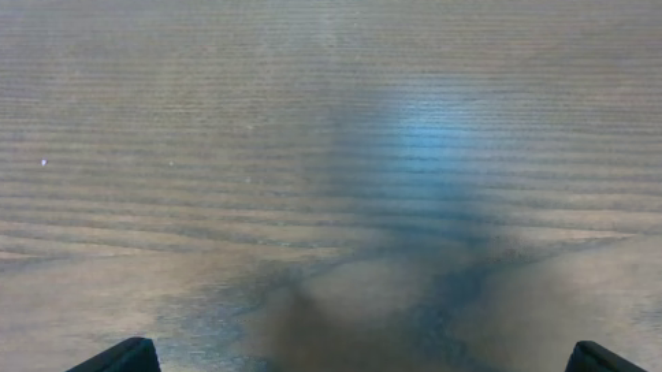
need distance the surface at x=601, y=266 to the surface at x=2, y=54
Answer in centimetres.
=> 33.5
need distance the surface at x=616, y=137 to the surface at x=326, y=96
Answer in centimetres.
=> 14.9
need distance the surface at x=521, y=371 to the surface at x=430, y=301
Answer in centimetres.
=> 4.5
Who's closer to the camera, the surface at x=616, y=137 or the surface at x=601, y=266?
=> surface at x=601, y=266
